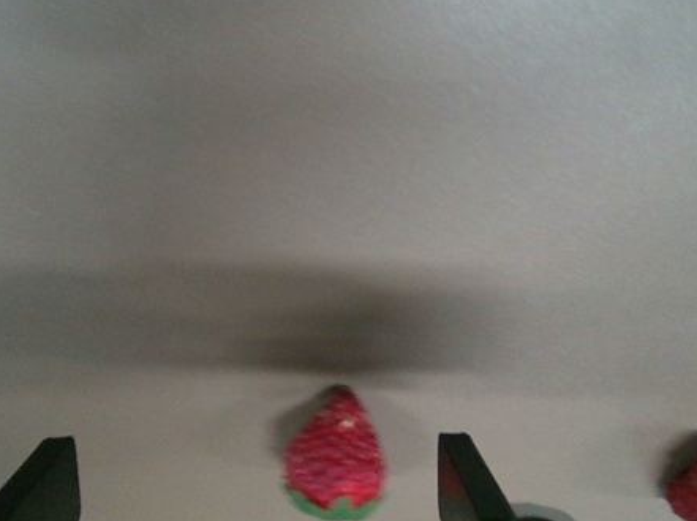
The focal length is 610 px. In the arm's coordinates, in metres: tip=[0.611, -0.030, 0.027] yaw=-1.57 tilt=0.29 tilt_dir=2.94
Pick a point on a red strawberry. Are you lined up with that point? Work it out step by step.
Red strawberry: pixel (335, 469)
Going straight down, the gripper lands at: (269, 373)
Gap right in the picture ~ 0.021 m
Gap up in the picture ~ -0.020 m
Picture right, in the arm's axes = (cos(yaw), sin(yaw)) = (cos(-1.57), sin(-1.57)) = (0.001, -1.000)
Picture up, in the arm's axes = (-sin(yaw), cos(yaw)) = (1.000, 0.001)
Move = gap right * picture right + gap up * picture up = 0.021 * (0.001, -1.000) + (-0.020) * (1.000, 0.001) = (-0.020, -0.021) m
New position = tip + move = (0.611, -0.030) + (-0.020, -0.021) = (0.591, -0.051) m
Distance to move = sqrt((-0.020)**2 + (-0.021)**2) = 0.029 m
Lined up (within 0.02 m)? 0.029 >= 0.02, so no
